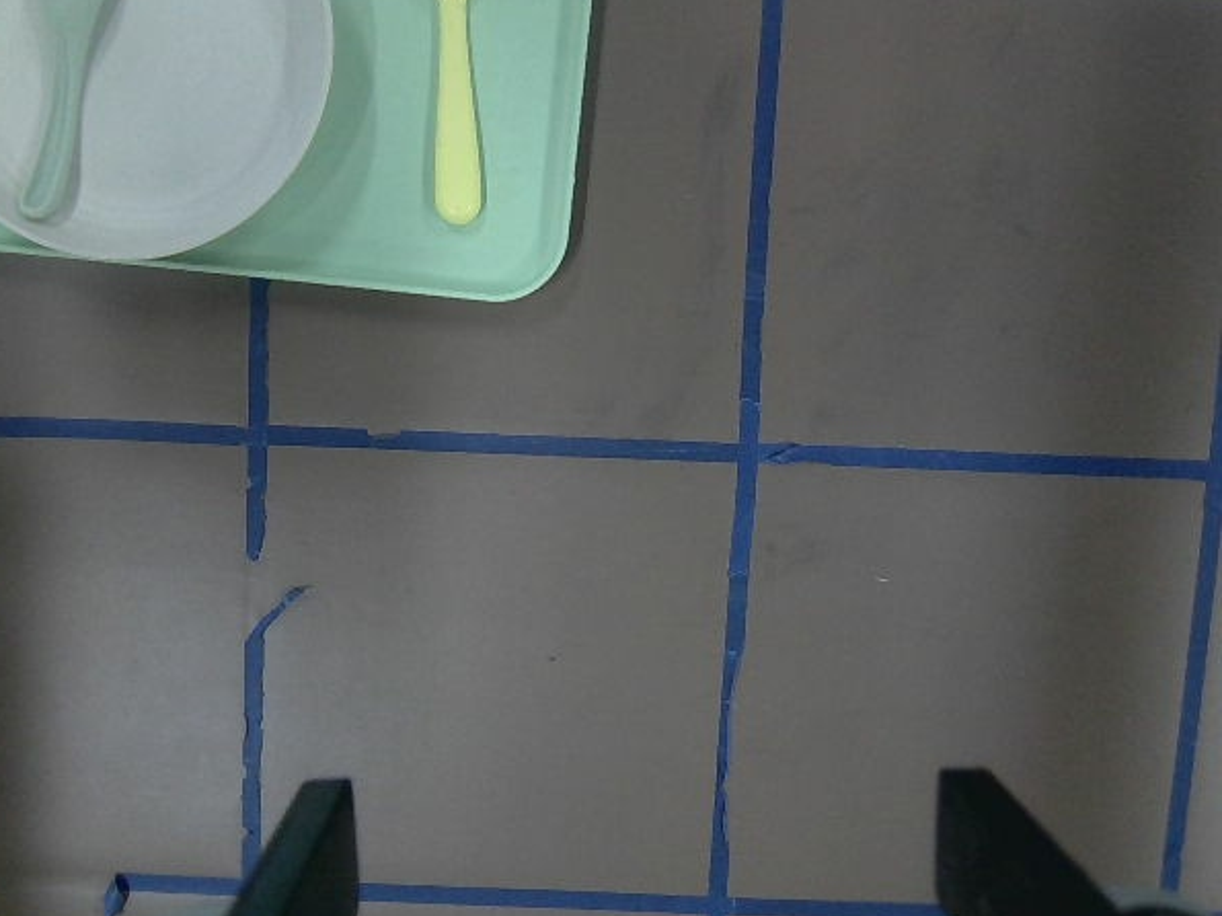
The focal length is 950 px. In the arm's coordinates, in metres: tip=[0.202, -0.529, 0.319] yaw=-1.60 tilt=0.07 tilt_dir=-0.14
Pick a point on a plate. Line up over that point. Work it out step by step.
Plate: pixel (210, 70)
Going straight down, the gripper lands at: (594, 549)
Offset right in the picture ~ -0.178 m
Offset up in the picture ~ 0.234 m
Picture right, in the arm's axes = (cos(yaw), sin(yaw)) = (cos(-1.60), sin(-1.60)) = (-0.029, -1.000)
Picture up, in the arm's axes = (-sin(yaw), cos(yaw)) = (1.000, -0.029)
Move = offset right * picture right + offset up * picture up = -0.178 * (-0.029, -1.000) + 0.234 * (1.000, -0.029) = (0.239, 0.171) m
New position = tip + move = (0.202, -0.529) + (0.239, 0.171) = (0.441, -0.358) m
Distance to move = sqrt(0.239**2 + 0.171**2) = 0.294 m
Lined up already (within 0.02 m)? 0.294 >= 0.02, so no
